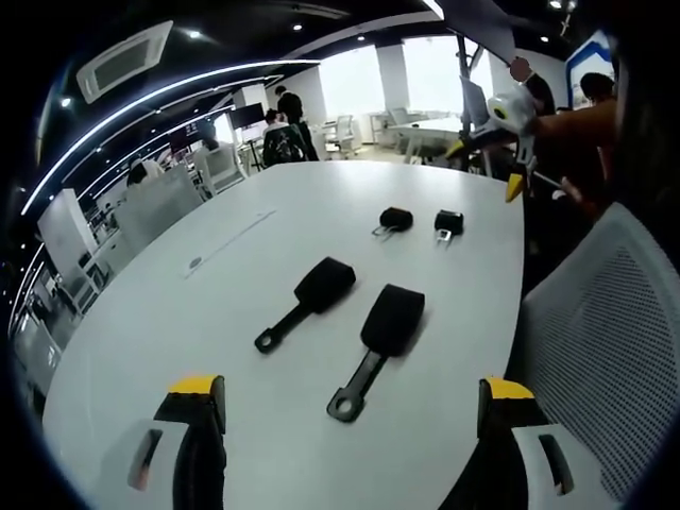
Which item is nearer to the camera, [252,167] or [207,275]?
[207,275]

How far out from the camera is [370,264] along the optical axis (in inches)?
13.02

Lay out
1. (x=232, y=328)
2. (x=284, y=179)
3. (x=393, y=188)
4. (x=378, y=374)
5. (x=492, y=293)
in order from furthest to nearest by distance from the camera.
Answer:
(x=284, y=179) → (x=393, y=188) → (x=232, y=328) → (x=492, y=293) → (x=378, y=374)

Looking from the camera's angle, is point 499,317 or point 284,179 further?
point 284,179

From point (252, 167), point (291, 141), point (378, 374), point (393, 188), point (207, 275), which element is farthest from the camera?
point (252, 167)

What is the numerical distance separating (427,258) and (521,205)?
1.058ft

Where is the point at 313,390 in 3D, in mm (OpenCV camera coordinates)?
(-36, 123, 203)

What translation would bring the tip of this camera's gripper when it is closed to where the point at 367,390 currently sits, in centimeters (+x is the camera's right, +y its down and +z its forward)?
(1.4, 5.9, 8.0)

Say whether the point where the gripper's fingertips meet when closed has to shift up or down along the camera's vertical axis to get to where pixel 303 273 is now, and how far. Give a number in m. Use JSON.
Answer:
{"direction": "up", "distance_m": 0.052}

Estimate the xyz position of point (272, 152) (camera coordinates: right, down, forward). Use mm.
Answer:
(-976, -1484, 2465)

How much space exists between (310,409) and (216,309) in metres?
0.227

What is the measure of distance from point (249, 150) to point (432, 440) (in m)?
3.766

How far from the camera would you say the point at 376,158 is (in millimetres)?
3174

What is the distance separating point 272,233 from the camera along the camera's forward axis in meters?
0.456

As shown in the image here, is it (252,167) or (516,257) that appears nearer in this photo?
(516,257)

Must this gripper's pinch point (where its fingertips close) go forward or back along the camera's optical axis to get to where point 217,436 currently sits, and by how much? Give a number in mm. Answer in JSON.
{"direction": "back", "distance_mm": 62}

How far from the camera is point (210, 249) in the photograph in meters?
0.468

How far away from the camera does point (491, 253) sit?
0.302 m

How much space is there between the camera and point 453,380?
0.184 metres

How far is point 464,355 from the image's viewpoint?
20.1 cm

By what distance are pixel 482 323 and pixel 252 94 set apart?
5604 mm

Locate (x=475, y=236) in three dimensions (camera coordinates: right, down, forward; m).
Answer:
(0.215, -0.056, 0.338)

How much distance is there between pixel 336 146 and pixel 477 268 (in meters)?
4.048

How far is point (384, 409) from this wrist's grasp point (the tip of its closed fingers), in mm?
100

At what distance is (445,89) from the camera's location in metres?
2.713

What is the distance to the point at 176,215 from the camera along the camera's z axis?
31.59 inches

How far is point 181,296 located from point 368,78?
15.487ft
